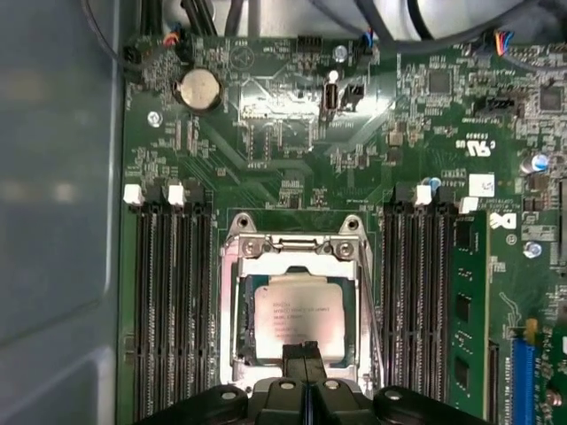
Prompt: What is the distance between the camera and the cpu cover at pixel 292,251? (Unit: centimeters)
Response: It's roughly 17.3 cm from the lens.

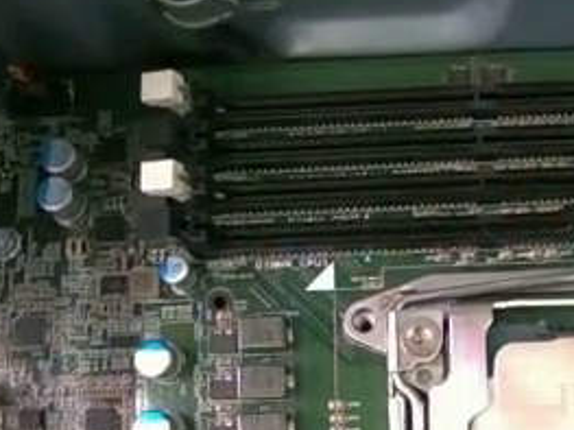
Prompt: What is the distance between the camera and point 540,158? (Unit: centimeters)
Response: It's roughly 19.5 cm from the lens.

